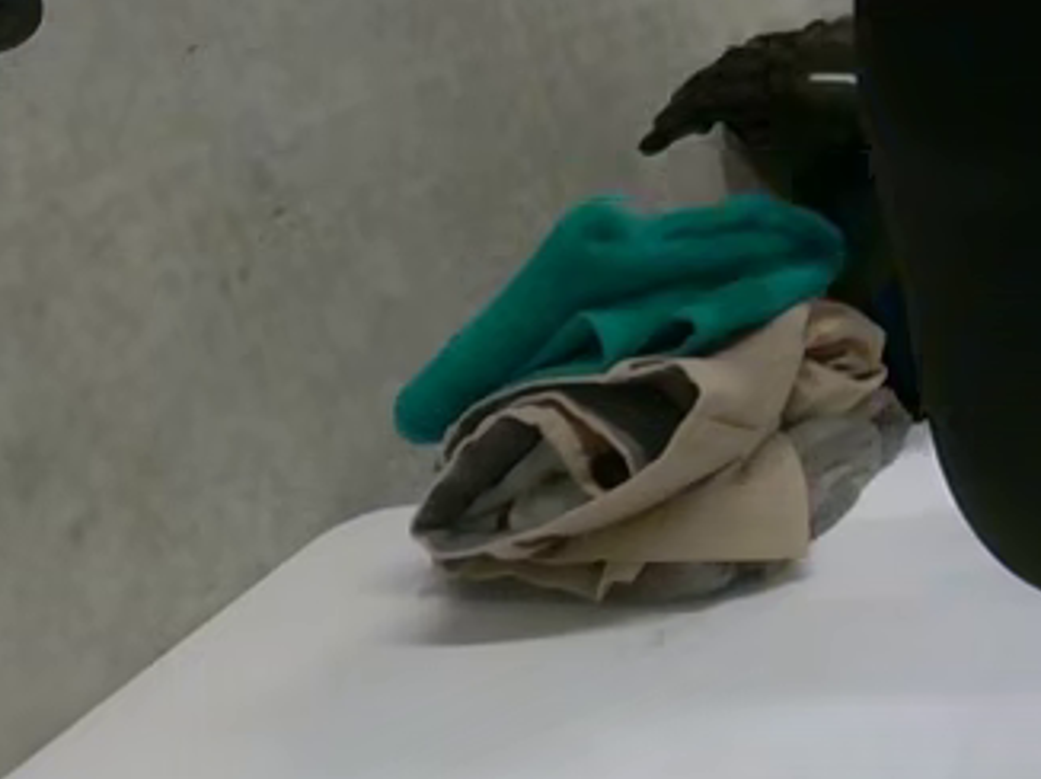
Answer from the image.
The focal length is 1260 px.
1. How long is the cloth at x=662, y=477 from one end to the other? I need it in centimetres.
27.4 centimetres
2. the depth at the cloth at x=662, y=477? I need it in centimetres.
58.5 centimetres
